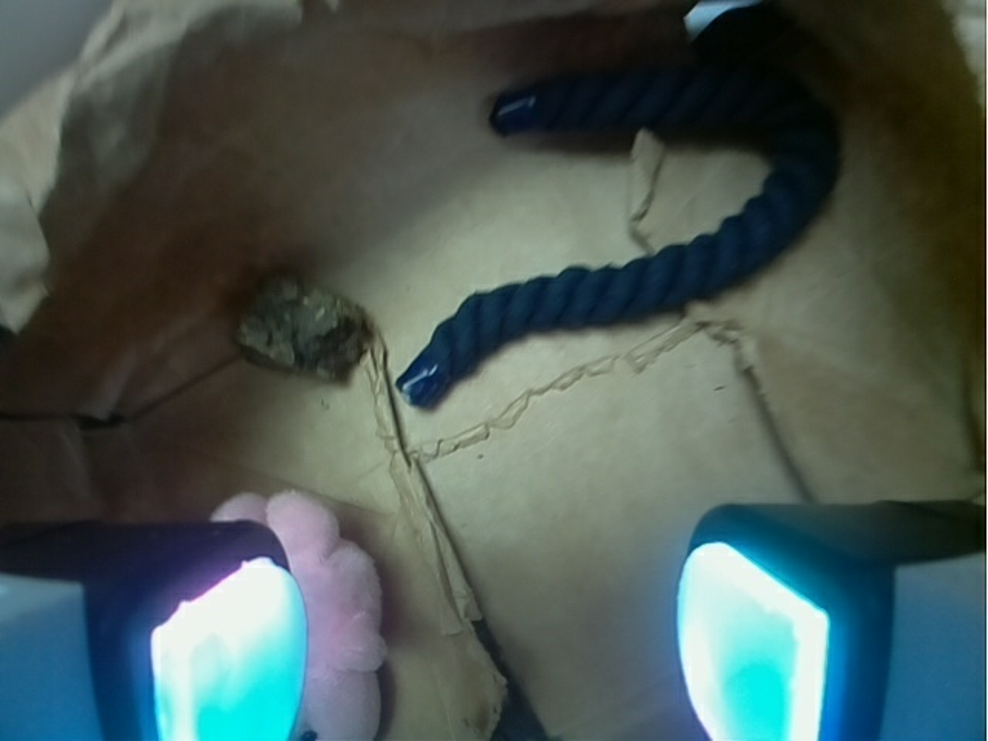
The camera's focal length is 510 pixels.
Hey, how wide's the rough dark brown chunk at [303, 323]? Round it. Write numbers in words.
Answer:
three centimetres
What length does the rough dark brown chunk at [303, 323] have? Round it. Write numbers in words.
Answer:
four centimetres
